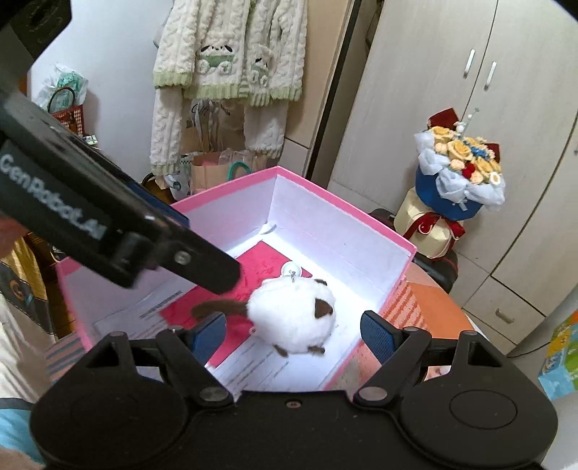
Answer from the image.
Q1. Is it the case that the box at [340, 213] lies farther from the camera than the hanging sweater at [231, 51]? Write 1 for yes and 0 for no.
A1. 0

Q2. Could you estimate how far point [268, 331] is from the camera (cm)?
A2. 23.7cm

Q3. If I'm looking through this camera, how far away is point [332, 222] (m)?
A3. 0.326m

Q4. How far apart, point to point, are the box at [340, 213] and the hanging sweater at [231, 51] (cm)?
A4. 73.8cm

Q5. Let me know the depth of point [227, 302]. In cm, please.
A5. 26.3cm

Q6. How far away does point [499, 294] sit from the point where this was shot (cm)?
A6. 78.3cm

